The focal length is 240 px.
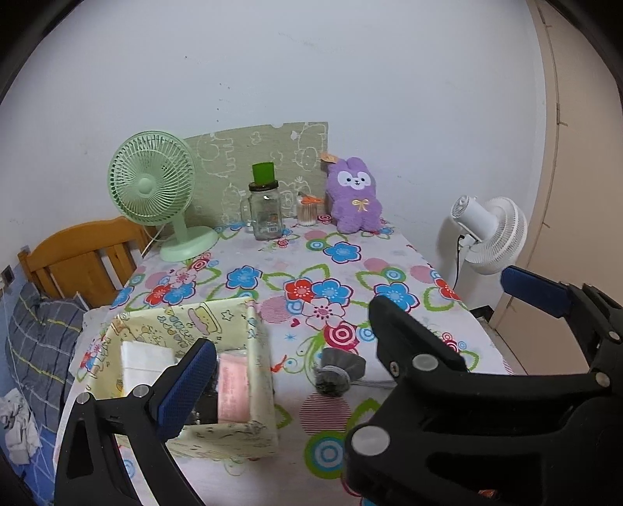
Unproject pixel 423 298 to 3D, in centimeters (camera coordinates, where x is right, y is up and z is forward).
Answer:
(19.2, -4.6, 38.9)

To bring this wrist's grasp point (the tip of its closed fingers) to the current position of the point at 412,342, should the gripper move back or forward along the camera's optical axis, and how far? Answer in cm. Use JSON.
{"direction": "back", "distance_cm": 5.8}

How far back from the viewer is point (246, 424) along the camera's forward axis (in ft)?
0.465

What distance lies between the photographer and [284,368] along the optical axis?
292 mm

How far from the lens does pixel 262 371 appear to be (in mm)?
205

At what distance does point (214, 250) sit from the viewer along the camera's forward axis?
56.0 cm

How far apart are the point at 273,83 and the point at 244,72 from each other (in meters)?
0.088

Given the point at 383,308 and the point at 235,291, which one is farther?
the point at 235,291

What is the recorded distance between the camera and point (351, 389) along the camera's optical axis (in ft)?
0.862

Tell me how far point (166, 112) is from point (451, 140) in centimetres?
89.8

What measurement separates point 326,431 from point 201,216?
2.183 ft

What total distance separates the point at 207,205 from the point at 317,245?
36.5 cm

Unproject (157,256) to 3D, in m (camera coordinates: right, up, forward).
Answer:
(-0.427, 0.043, 0.555)

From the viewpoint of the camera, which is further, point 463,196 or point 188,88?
point 463,196

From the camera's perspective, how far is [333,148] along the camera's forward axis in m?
0.618

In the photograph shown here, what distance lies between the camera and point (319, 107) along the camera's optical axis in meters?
0.545

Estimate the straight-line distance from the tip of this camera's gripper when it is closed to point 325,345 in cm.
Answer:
20.3

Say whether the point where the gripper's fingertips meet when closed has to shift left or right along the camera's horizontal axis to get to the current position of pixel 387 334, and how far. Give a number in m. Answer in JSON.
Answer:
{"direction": "right", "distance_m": 0.027}

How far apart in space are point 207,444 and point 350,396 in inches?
6.74

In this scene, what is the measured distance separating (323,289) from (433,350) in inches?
14.25

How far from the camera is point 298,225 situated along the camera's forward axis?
0.662 m

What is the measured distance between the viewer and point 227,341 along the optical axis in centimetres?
27.4

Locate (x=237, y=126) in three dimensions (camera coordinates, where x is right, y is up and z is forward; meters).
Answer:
(-0.207, 0.396, 0.538)

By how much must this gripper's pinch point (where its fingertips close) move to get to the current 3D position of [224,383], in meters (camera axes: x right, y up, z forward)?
(-0.095, -0.084, 0.093)

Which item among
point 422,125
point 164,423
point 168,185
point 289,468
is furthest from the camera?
point 422,125

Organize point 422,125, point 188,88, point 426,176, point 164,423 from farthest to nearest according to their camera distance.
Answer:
point 426,176 > point 422,125 > point 188,88 > point 164,423

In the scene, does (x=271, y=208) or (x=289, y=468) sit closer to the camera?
(x=289, y=468)
